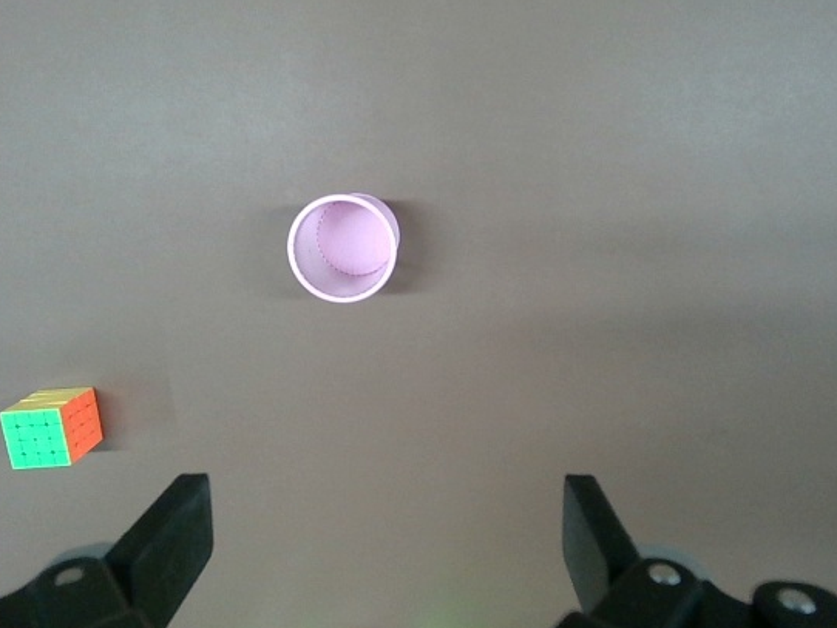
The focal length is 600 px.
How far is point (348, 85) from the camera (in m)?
0.560
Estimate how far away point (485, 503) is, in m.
0.639
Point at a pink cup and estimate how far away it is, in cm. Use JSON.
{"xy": [345, 238], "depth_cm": 57.9}
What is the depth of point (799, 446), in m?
0.621
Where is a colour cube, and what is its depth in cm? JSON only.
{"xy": [53, 426], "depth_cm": 56.8}
